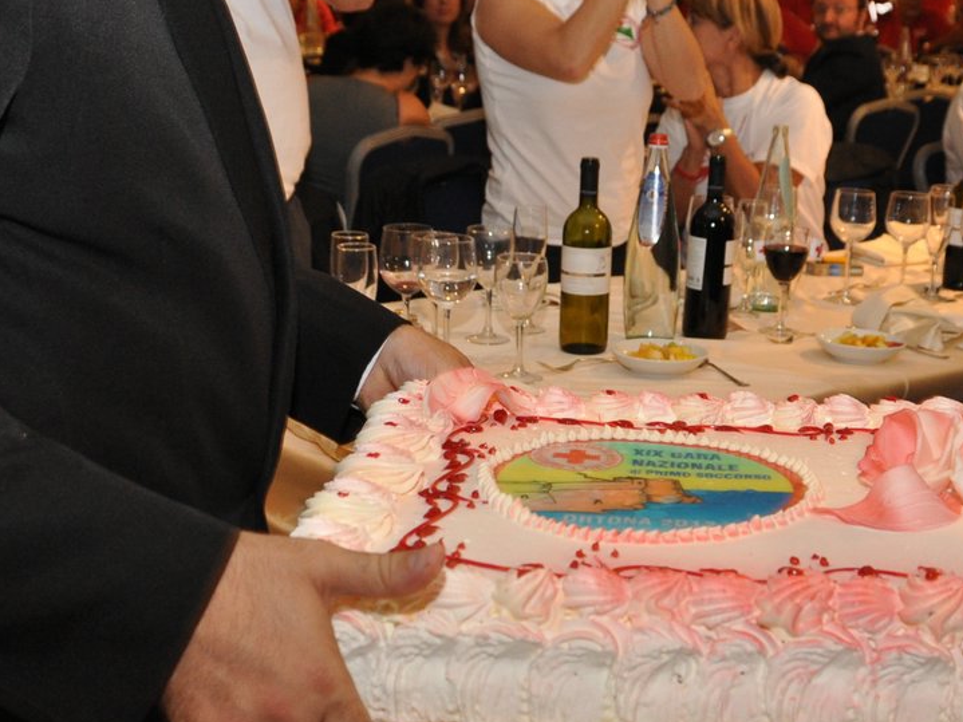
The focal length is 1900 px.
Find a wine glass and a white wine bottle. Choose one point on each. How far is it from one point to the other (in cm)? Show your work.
Wine glass: at (524, 306), depth ≈ 243.4 cm
White wine bottle: at (648, 252), depth ≈ 266.1 cm
Offset in the image plane ≈ 19.4 cm
Depth offset = 266.1 − 243.4 = 22.7 cm
Total distance = √(offset in the image plane² + depth offset²) = √(19.4² + 22.7²) = 29.9 cm
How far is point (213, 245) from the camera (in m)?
1.285
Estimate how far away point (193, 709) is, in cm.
119.2
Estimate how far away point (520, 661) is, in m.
1.310
